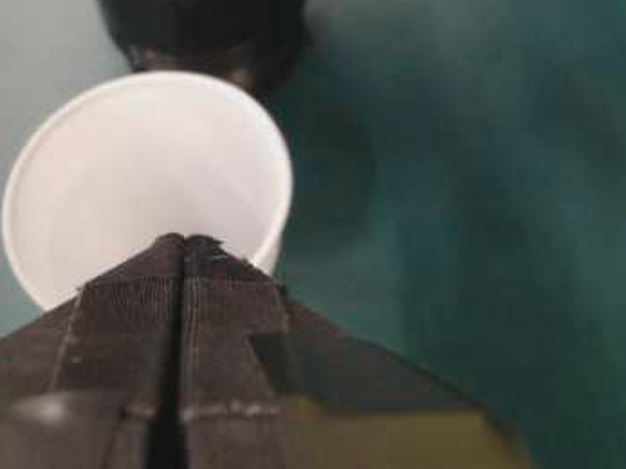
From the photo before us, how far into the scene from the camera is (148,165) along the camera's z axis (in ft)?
1.11

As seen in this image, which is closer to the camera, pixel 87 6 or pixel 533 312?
pixel 533 312

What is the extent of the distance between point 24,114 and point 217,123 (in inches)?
4.54

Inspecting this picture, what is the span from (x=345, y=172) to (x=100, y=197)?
87 mm

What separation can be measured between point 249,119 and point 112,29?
8.7 centimetres

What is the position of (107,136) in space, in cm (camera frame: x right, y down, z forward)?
(-6.0, -2.9, 32.8)

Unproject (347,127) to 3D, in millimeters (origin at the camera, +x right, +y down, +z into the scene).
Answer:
(12, -37, 391)

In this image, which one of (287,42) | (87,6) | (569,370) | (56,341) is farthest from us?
(87,6)

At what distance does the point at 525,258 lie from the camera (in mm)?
361

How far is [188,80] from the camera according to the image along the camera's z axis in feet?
1.03

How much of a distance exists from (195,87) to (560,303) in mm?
130

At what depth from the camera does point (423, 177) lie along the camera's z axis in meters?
0.38

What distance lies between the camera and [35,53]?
0.42 metres

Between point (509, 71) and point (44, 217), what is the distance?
6.74 inches

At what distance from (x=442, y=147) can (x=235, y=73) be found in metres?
0.07

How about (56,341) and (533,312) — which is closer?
(56,341)

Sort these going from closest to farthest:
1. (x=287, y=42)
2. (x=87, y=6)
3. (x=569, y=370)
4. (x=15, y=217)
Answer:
(x=15, y=217), (x=569, y=370), (x=287, y=42), (x=87, y=6)

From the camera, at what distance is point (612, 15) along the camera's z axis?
405 mm

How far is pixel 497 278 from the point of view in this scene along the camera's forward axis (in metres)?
0.36

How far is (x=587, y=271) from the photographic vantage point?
357mm

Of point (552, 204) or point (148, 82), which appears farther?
point (552, 204)

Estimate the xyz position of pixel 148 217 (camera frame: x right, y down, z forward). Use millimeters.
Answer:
(-51, -5, 351)

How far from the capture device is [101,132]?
0.33 meters
